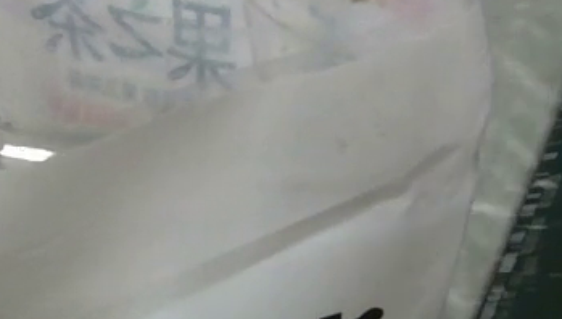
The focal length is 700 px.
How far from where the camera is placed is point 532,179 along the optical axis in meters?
0.487

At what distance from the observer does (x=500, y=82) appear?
516 millimetres

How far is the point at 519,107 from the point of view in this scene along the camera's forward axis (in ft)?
1.667

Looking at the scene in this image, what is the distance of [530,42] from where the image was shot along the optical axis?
0.528 metres

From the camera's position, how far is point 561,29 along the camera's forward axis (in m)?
0.533

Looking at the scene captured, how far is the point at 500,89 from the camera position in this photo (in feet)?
1.685
